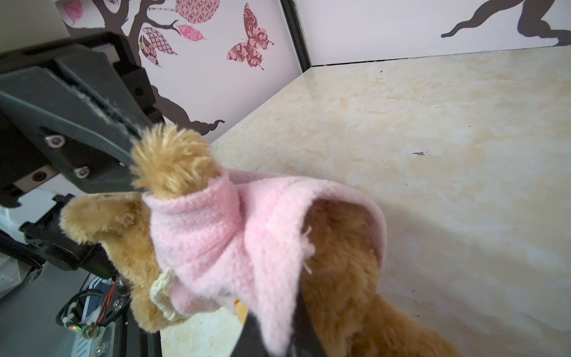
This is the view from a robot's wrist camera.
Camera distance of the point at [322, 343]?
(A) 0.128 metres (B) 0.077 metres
(B)
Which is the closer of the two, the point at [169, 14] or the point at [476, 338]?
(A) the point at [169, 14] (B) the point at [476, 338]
(B)
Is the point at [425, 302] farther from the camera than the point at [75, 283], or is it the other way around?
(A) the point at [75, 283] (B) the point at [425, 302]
(A)
